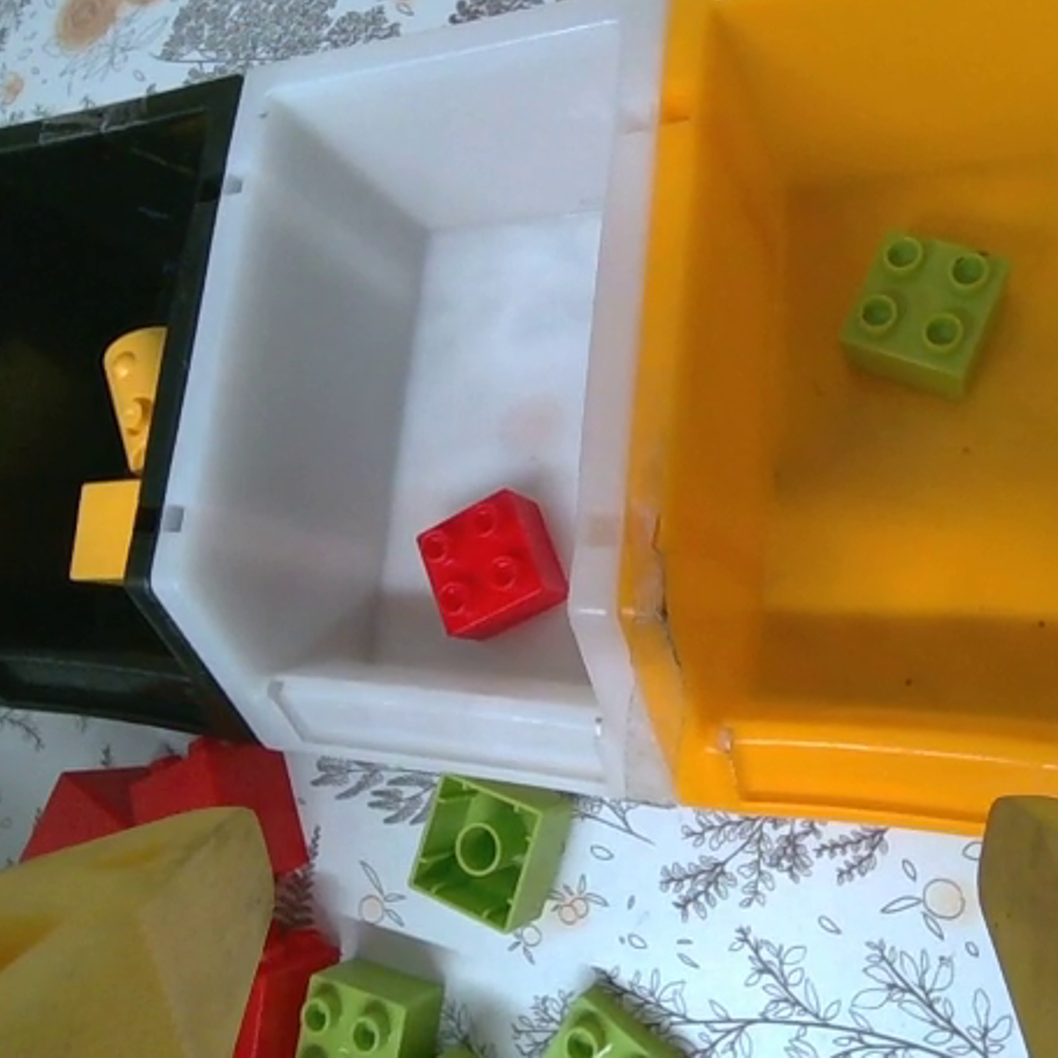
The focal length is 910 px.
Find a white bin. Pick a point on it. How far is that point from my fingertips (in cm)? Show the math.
Where the fingertips would meet: pixel (625, 845), depth ≈ 9.3 cm
White bin: pixel (417, 342), depth ≈ 29.8 cm
Forward = object depth - fingertip depth = 29.8 - 9.3 = 20.5 cm
Right of the fingertips ≈ -6.6 cm
Down from the fingertips ≈ -8.7 cm
Distance = √(forward² + right² + down²) = √(20.5² + (-6.6)² + (-8.7)²) = 23.2 cm
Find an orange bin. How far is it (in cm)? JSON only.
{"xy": [910, 605], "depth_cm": 22.4}
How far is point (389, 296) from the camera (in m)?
0.289
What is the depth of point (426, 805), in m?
0.266
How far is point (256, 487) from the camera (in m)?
0.238
